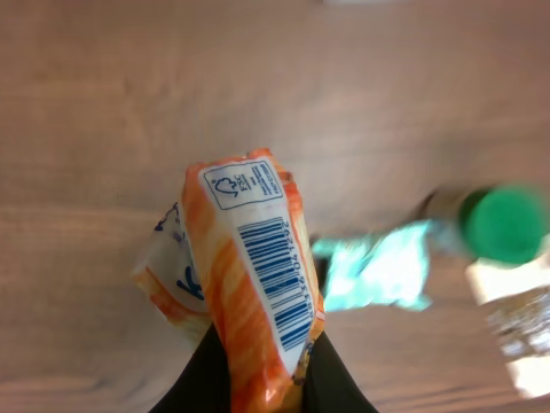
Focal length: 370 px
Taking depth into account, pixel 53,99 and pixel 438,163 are 37.6 centimeters apart.
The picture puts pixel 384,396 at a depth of 37.4 centimeters.
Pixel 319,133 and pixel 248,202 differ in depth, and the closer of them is pixel 248,202.
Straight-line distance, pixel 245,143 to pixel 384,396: 28.7 centimeters.
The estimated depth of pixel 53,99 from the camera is 34.3 centimeters.
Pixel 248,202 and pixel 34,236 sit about 35.1 centimeters from each other.
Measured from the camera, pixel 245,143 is 35.8 centimeters away.
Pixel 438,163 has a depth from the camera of 37.3 centimeters.
